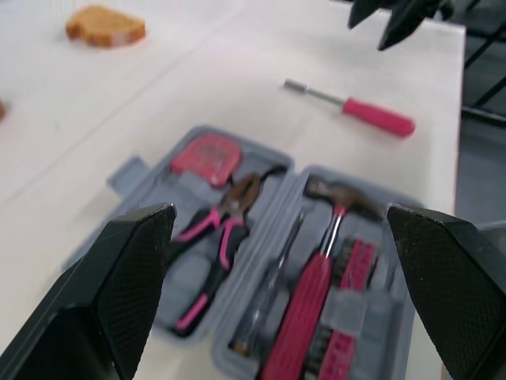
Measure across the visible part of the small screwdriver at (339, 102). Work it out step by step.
Real size ≈ 17.7 cm
Endpoints: (284, 82), (413, 130)
Apparent size = sqrt((413 - 284)^2 + (130 - 82)^2) = 138 px
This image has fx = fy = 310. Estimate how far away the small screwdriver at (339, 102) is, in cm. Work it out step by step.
Depth = focal length * real size / apparent size = 310 * 17.7 / 138 = 39.8 cm
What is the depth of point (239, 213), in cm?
27.8
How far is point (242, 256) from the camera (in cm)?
25.1
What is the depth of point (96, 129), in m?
0.358
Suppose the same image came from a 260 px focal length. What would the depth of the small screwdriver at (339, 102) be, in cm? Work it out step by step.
Depth = focal length * real size / apparent size = 260 * 17.7 / 138 = 33.3 cm
